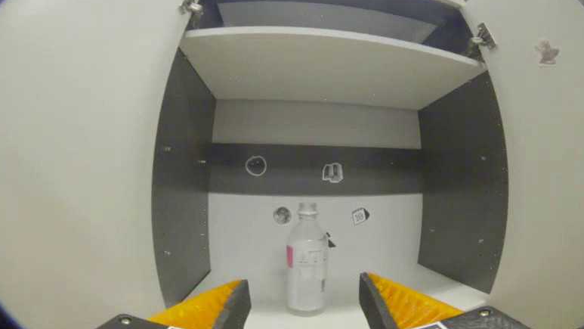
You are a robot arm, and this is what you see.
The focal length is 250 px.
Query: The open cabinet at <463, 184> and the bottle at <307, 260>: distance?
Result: 34.2cm.
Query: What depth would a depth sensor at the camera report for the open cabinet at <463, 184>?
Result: 39.0cm.
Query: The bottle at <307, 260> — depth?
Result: 31.9cm.
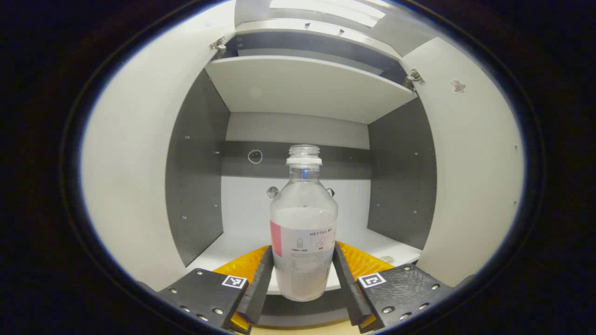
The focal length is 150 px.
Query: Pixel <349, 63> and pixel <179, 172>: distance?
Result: 57.3cm.
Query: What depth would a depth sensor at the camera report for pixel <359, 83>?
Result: 27.9cm.
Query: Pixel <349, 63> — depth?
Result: 35.5cm.
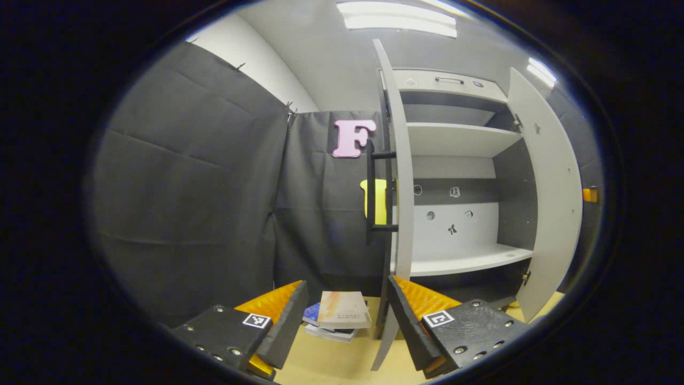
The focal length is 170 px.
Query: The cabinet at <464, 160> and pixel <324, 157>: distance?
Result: 85.4cm.
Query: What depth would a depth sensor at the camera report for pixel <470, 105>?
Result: 44.4cm.
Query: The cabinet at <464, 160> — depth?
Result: 61.9cm.
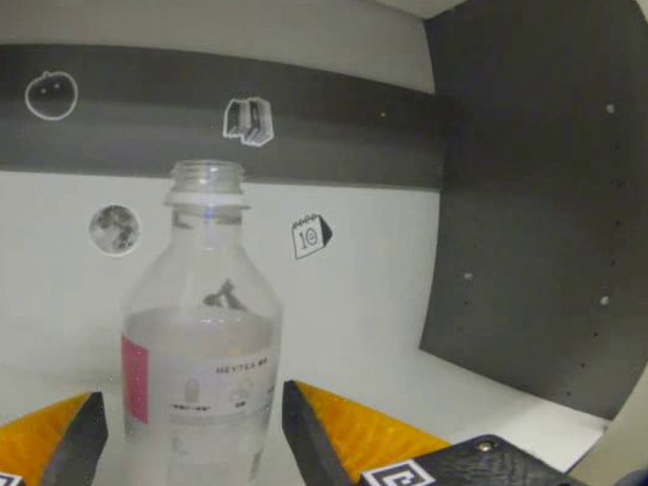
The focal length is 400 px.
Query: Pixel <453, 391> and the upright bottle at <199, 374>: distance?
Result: 31.7cm.
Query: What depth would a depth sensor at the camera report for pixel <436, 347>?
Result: 45.1cm.
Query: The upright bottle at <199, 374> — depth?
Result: 12.3cm.
